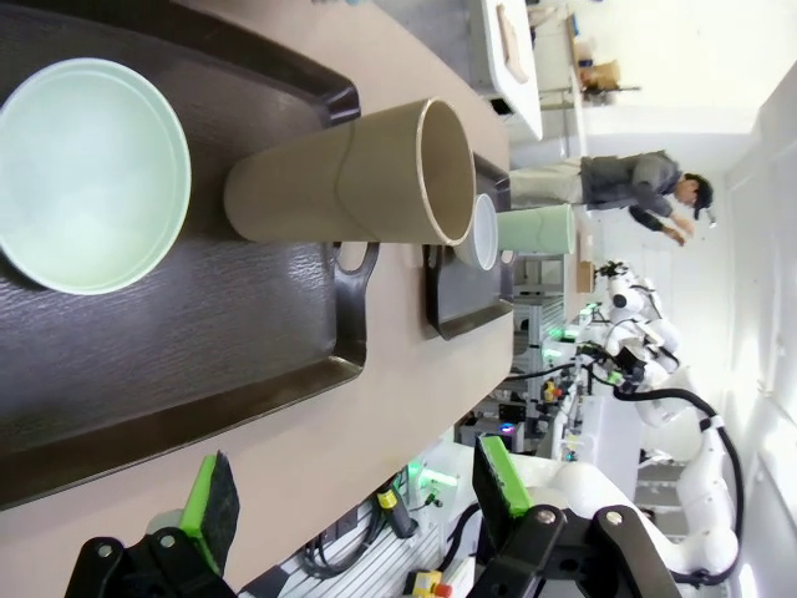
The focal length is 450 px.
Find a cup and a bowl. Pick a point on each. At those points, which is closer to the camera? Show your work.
Cup: at (389, 177), depth ≈ 22.5 cm
Bowl: at (477, 249), depth ≈ 62.2 cm
Compare the depths: 22.5 < 62.2
Closer to the camera: cup
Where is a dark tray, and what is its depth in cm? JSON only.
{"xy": [239, 329], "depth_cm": 32.7}
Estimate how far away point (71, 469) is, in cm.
19.1
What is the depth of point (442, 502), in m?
0.913
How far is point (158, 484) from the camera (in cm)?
26.4
